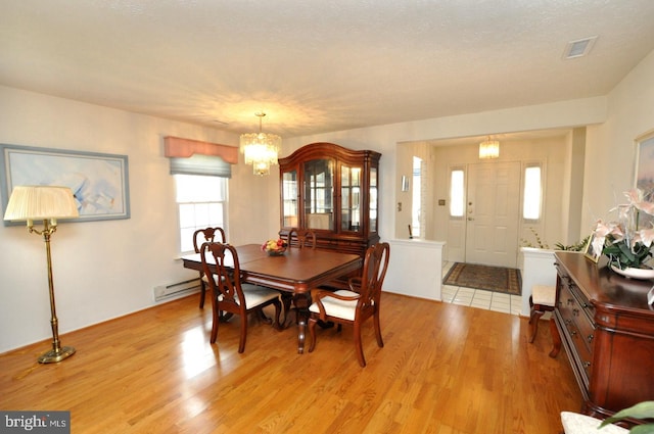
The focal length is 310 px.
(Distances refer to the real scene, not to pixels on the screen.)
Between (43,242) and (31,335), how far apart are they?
856mm

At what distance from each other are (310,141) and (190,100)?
6.78 feet

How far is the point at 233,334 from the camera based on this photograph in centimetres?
302

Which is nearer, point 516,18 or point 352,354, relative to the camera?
point 516,18

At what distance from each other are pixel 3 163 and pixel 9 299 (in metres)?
1.18

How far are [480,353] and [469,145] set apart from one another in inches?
170

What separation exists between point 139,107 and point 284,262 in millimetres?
2245

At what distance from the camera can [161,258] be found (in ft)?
12.4

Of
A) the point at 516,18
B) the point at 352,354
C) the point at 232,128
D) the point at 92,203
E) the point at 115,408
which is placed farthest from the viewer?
the point at 232,128

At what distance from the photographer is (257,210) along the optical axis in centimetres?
503

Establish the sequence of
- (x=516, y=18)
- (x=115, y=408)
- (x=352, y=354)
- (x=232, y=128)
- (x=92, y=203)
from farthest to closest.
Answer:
(x=232, y=128)
(x=92, y=203)
(x=352, y=354)
(x=115, y=408)
(x=516, y=18)

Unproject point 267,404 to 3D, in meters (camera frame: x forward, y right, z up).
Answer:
(2.02, -0.39, -1.24)

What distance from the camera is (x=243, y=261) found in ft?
9.75

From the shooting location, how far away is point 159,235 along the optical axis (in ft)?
12.3

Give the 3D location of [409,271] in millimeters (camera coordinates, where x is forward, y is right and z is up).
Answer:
(4102, 1097, -723)

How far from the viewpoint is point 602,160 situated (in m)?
2.87

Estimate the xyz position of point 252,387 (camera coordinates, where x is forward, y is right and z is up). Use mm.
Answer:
(2197, -529, -1220)

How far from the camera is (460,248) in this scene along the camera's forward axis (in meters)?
6.10

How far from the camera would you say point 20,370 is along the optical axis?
2420 millimetres

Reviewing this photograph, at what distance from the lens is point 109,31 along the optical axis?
5.74ft

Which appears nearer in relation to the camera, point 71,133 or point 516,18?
point 516,18

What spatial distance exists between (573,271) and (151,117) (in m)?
4.21

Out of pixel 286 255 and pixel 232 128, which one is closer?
pixel 286 255
